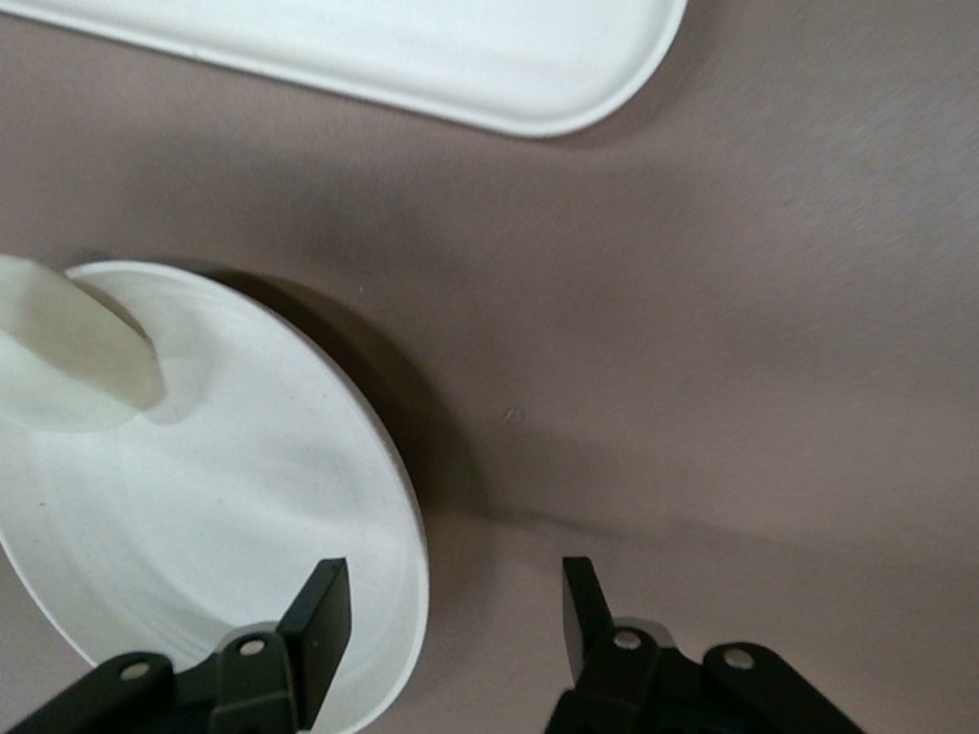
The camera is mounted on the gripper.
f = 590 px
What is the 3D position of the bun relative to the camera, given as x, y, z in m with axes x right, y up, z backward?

(-0.136, 0.001, -0.188)

